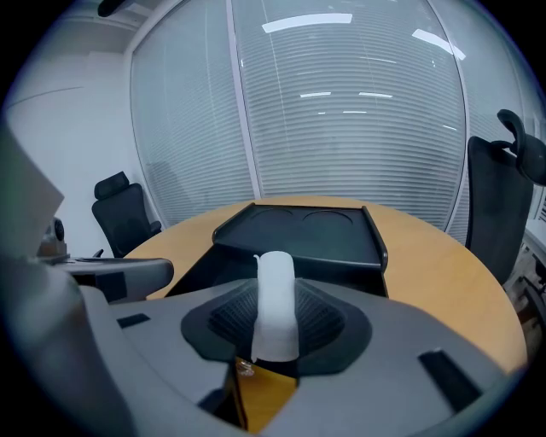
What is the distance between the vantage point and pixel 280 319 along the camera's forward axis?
0.294 ft

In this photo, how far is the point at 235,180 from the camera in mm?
611

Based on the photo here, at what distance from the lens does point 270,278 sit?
0.106 metres

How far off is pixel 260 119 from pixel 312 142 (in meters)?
0.233

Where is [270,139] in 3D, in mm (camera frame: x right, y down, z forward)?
(-21, -326, 483)

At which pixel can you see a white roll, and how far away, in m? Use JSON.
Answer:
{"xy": [275, 312], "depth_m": 0.093}

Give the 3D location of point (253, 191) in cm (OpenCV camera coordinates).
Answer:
(-10.2, -12.8, 60.3)

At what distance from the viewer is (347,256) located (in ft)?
0.430

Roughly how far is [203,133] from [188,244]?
0.560 m

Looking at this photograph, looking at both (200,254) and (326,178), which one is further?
(326,178)

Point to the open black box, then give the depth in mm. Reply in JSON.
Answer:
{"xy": [328, 229], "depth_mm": 180}

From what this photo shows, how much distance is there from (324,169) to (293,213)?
35.6cm

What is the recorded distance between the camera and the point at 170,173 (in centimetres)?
71.4

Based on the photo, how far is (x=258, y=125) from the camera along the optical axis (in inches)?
18.28

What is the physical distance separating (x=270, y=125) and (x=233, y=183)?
1.056 feet

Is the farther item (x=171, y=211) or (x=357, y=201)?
(x=171, y=211)

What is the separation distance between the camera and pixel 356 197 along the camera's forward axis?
49.8 centimetres

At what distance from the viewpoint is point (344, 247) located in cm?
14.3

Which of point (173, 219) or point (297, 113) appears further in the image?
point (173, 219)
